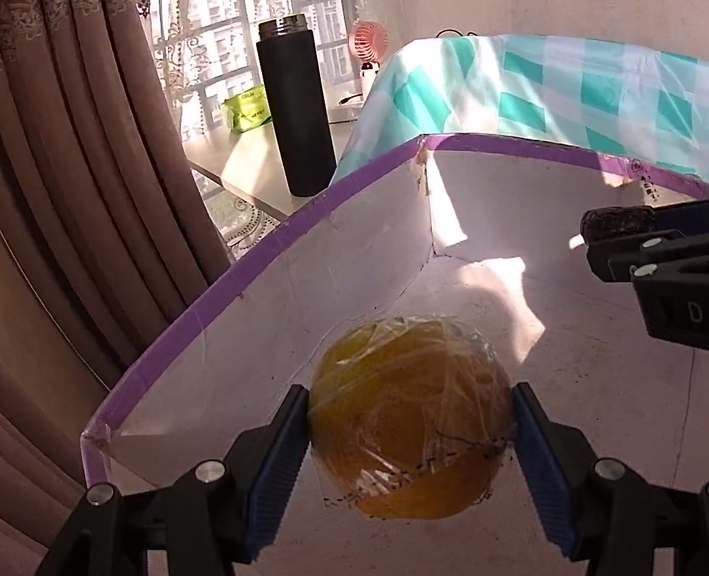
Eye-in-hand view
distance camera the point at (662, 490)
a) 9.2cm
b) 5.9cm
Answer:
b)
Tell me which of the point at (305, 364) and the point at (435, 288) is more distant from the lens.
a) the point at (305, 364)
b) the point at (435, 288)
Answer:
b)
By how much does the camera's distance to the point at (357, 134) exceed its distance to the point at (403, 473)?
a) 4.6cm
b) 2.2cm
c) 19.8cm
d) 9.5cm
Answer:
c)
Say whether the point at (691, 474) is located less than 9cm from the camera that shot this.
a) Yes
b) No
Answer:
b)
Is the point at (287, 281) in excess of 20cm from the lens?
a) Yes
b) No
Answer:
a)
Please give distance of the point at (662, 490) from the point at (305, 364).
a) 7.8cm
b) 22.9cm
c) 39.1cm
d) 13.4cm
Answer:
b)
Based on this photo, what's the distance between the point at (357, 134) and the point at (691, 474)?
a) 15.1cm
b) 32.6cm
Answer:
b)
